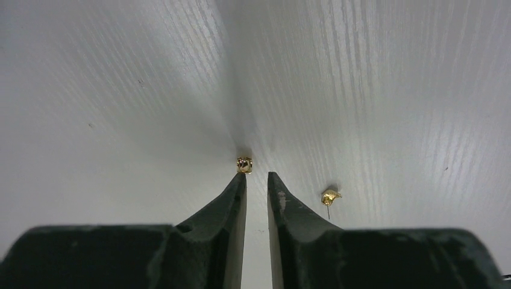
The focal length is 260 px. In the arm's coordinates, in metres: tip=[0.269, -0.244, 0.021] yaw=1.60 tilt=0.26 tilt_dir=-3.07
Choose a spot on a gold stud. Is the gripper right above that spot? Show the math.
Gold stud: at (243, 164)
Where the gripper would land: (256, 163)
Gap right in the image: about -0.008 m
Gap up in the image: about 0.000 m
Image right, in the arm's axes = (cos(yaw), sin(yaw)) = (cos(1.60), sin(1.60)) = (-0.029, 1.000)
Image up, in the arm's axes = (-sin(yaw), cos(yaw)) = (-1.000, -0.029)
Move = gap right * image right + gap up * image up = -0.008 * (-0.029, 1.000) + 0.000 * (-1.000, -0.029) = (0.000, -0.008) m
Goal = tip + move = (0.269, -0.244) + (0.000, -0.008) = (0.269, -0.252) m
Distance to move = sqrt(0.000^2 + (-0.008)^2) = 0.008 m
Lined up (within 0.02 m)? 0.008 < 0.02, so yes
